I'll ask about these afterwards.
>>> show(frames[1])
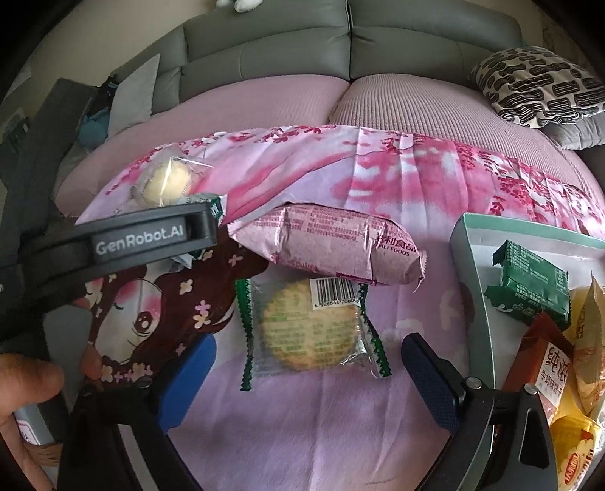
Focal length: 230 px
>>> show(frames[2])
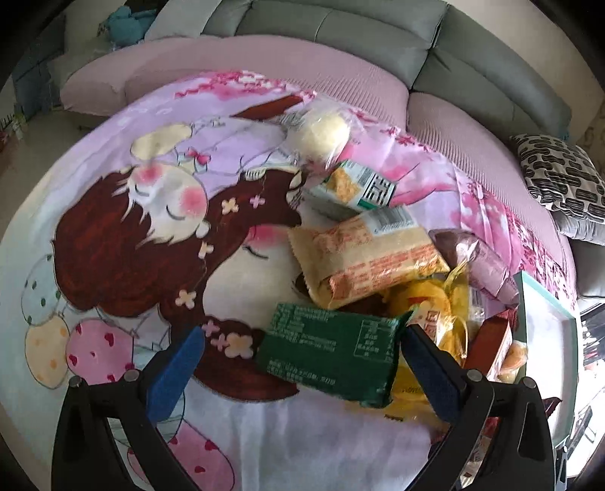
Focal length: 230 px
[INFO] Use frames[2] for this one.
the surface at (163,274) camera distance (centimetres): 13.4
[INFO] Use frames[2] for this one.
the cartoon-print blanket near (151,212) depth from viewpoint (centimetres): 14.8
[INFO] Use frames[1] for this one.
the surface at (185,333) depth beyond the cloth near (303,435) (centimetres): 4.1
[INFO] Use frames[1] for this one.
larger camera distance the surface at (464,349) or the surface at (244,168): surface at (244,168)
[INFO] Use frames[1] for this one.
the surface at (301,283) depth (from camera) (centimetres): 12.6
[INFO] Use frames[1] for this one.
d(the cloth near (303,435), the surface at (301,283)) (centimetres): 8.3
